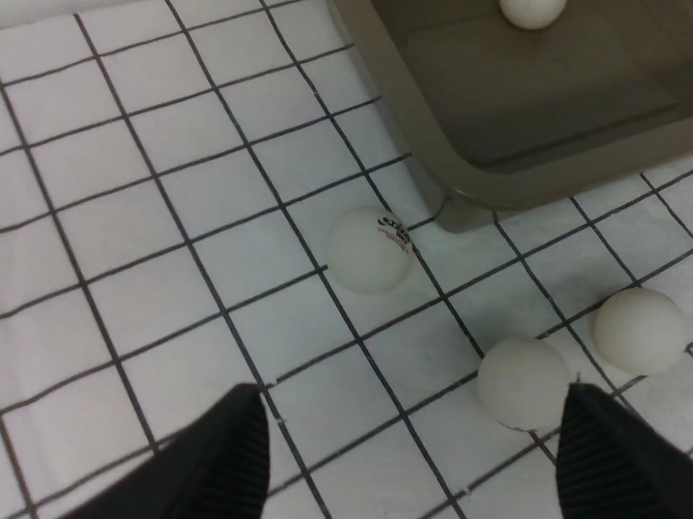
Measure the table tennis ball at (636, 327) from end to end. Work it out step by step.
Physical size ≈ 4.1 cm
Endpoints: (608, 299), (673, 364)
Size in pixels = √((673 - 608)² + (364 - 299)²) = 92 px
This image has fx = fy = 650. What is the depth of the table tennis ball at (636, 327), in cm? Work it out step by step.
Distance = focal length · physical size / size in pixels = 650 · 4.1 / 92 = 29.0 cm
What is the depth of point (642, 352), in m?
0.301
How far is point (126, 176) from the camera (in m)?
0.330
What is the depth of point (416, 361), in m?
0.309
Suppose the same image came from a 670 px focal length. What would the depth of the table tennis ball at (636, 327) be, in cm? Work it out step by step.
Distance = focal length · physical size / size in pixels = 670 · 4.1 / 92 = 29.9 cm
